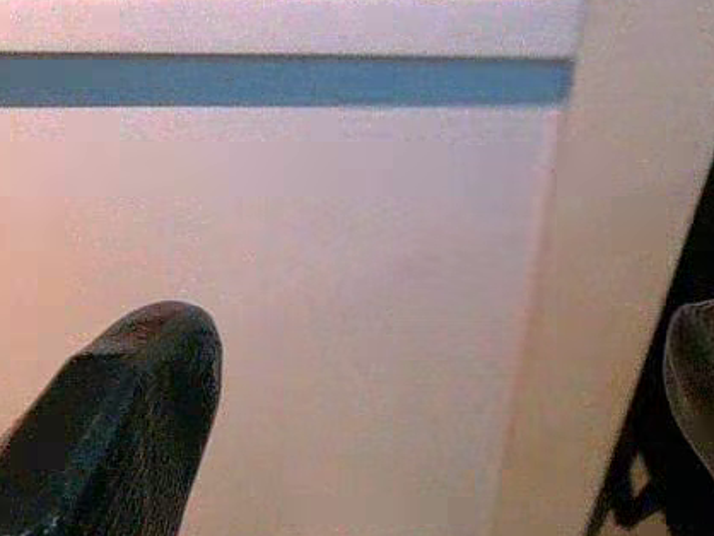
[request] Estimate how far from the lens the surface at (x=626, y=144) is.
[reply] 0.387 m
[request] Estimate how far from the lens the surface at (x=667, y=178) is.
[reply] 0.397 m
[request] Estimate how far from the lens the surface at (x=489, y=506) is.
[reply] 0.662 m
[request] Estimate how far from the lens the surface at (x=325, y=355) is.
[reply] 0.538 m
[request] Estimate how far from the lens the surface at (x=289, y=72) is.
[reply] 0.394 m
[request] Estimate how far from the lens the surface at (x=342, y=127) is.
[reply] 0.412 m
